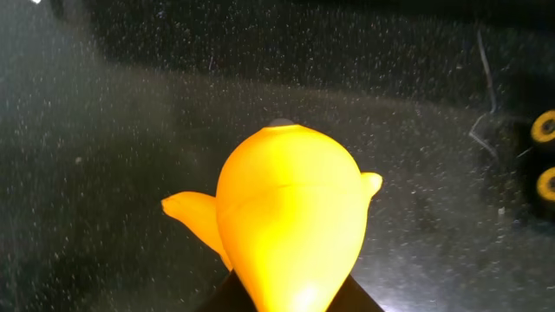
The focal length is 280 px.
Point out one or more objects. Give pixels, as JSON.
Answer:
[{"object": "orange plastic duck-like toy", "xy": [290, 217]}]

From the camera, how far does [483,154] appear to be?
21.4cm

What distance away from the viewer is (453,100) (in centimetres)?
22.9

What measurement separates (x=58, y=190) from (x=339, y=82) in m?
0.23

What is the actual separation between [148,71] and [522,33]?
332 mm

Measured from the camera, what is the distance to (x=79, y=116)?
21.9cm

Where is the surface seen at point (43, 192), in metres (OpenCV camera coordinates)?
(-0.163, 0.026, 0.200)

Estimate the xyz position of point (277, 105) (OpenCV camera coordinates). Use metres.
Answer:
(0.005, -0.041, 0.226)

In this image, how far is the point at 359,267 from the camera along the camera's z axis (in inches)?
7.43

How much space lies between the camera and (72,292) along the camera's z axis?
17.9 centimetres

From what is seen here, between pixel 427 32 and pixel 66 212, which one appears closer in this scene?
pixel 66 212

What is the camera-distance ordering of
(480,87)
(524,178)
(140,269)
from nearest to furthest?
(140,269), (524,178), (480,87)

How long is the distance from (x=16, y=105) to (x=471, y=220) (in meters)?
0.36

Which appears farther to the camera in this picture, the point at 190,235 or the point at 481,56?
the point at 481,56

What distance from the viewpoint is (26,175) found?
8.01 inches

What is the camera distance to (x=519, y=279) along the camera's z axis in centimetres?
18.7

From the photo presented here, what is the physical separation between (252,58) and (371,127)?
0.375 feet

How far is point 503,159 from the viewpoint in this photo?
0.21m
